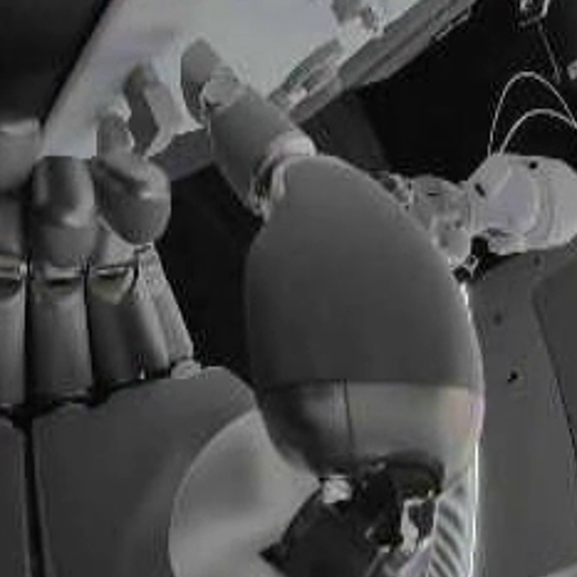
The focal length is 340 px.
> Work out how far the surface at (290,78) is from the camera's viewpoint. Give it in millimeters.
250
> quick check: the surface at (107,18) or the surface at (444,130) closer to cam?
surface at (107,18)
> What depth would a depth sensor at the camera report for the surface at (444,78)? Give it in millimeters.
2862
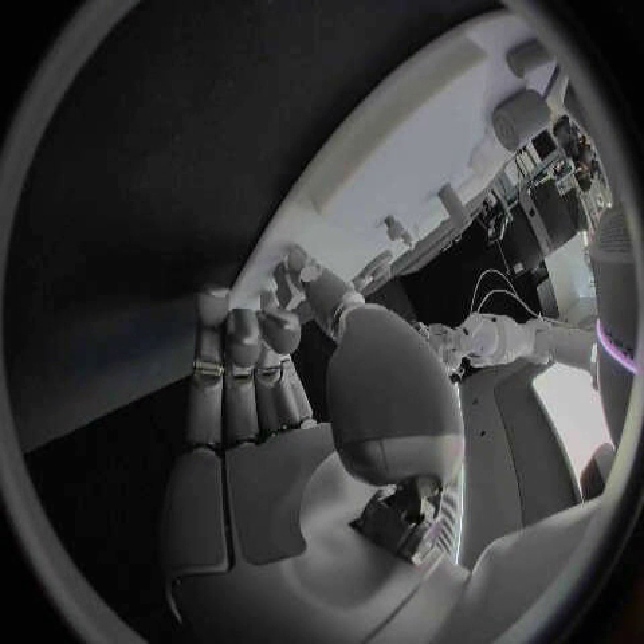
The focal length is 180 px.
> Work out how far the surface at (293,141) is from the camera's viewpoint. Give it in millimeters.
63
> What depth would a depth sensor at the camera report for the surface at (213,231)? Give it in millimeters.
79
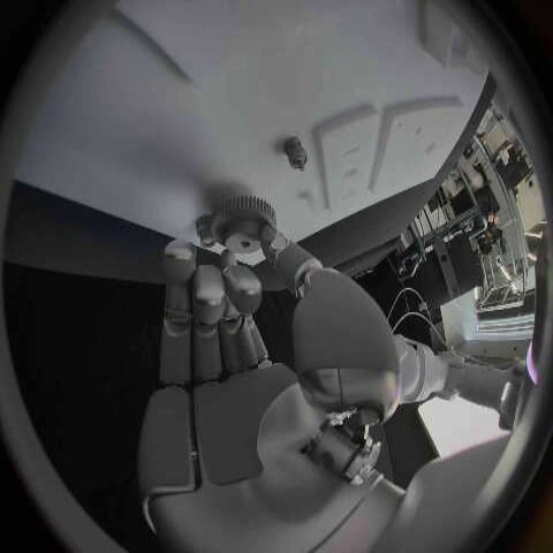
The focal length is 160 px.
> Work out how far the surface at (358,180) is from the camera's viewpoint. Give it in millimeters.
153
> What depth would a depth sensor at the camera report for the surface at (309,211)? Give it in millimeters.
197
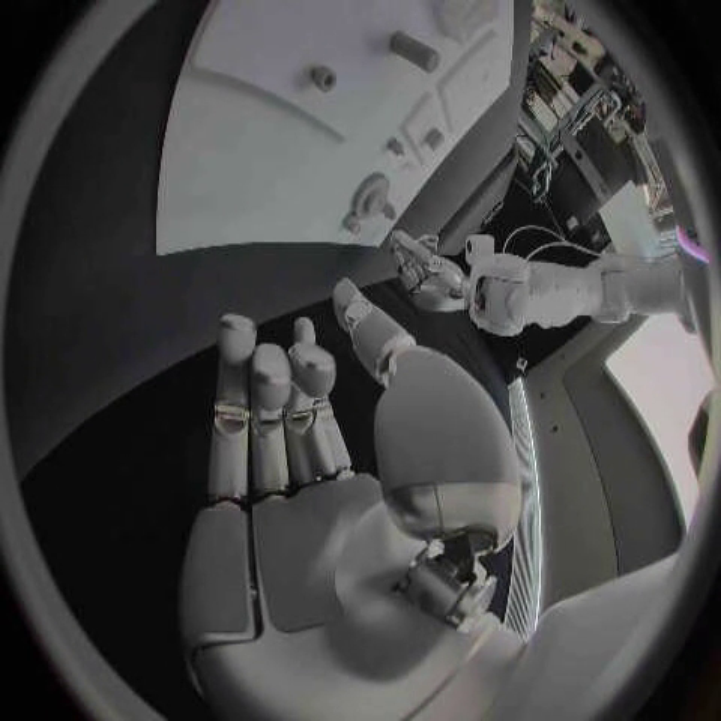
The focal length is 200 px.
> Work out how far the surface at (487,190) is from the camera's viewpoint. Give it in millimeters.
744
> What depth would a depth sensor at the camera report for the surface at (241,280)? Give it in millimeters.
204
